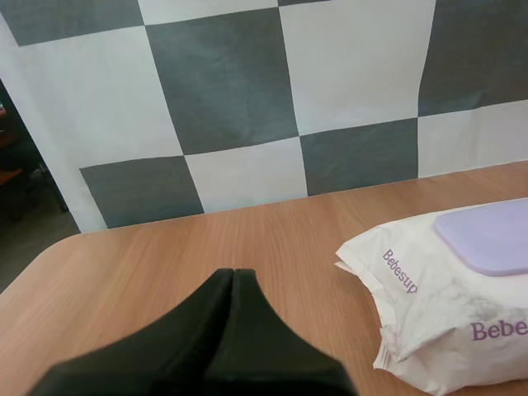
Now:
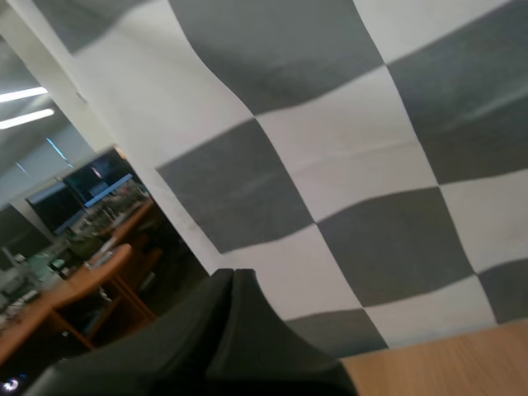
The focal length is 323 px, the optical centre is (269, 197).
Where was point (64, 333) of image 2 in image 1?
out of view
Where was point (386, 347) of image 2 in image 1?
[202, 212]
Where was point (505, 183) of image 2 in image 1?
[337, 22]
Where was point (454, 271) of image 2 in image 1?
[279, 126]
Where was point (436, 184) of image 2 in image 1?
[276, 5]
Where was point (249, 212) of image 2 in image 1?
out of view
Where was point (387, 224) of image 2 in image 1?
[222, 46]
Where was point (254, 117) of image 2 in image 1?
out of view
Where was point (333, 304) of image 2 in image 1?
[153, 145]
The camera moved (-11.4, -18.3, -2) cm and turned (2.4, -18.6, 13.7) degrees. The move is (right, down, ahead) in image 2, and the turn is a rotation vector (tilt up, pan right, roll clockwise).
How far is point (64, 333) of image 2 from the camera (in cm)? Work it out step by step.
In image 1: out of view, so can't triangulate
Estimated depth ≈ 189.9 cm
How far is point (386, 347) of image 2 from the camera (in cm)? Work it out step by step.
In image 1: (202, 212)
Lens distortion: small
Without the rotation = (202, 212) rotated by (-2.4, 18.6, -13.7) degrees = (314, 228)
Shift in y = 228 - 347 = -119 px
Pixels from centre = 228 - 197 = 31 px
Depth = (focal length × move down - pixels from centre × move ahead) / shift = (323 × (-18.3) - 31 × (-2)) / (-119) = (-5910.9 - (-62)) / (-119) = -5848.9 / (-119) = 49.2 cm
